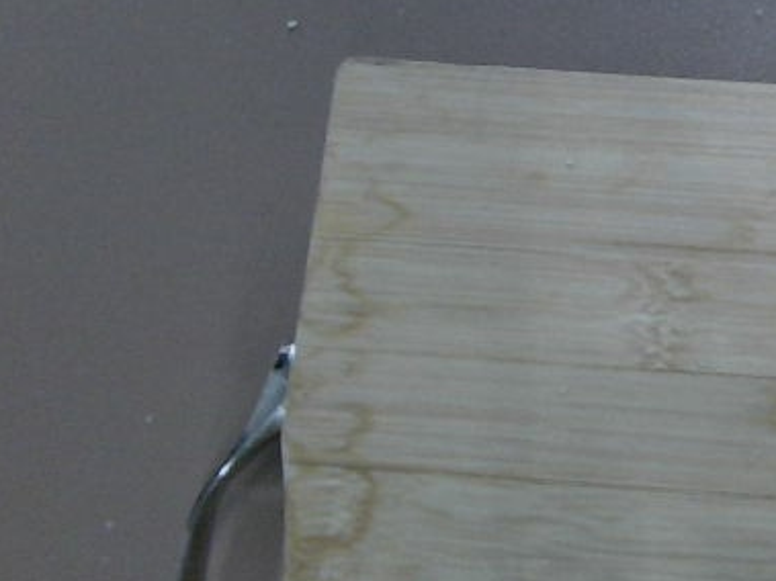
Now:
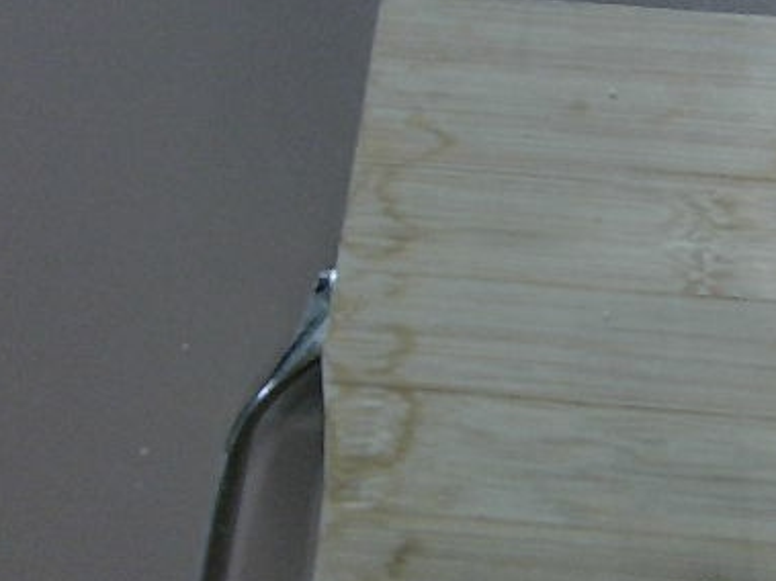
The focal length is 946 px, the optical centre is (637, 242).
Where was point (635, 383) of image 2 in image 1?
[592, 460]
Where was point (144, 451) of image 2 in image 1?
[110, 524]
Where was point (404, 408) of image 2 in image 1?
[362, 487]
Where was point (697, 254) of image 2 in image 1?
[653, 327]
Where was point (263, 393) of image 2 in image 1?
[224, 470]
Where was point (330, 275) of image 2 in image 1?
[290, 350]
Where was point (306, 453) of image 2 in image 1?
[269, 525]
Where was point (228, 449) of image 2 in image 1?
[192, 522]
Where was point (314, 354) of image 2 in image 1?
[273, 431]
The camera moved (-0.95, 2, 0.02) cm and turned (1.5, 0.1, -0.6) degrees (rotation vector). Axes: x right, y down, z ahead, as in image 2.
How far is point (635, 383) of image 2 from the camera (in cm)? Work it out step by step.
In image 1: (592, 460)
Lens distortion: small
Corrected for the turn = (592, 460) rotated by (-1.5, -0.1, 0.6) degrees = (588, 486)
Parallax in y = 486 - 383 = 103 px
Pixels from centre = 486 - 242 = 244 px
Depth = (focal length * move down - pixels from centre * move ahead) / parallax = (946 * 2 - 244 * 0.02) / 103 = (1892 - 4.88) / 103 = 1887.12 / 103 = 18.3 cm
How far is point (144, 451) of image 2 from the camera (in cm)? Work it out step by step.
In image 1: (110, 524)
Lens distortion: small
Corrected for the turn = (110, 524) rotated by (-1.5, -0.1, 0.6) degrees = (100, 546)
Parallax in y = 546 - 451 = 95 px
Pixels from centre = 546 - 242 = 304 px
Depth = (focal length * move down - pixels from centre * move ahead) / parallax = (946 * 2 - 304 * 0.02) / 95 = (1892 - 6.08) / 95 = 1885.92 / 95 = 19.9 cm
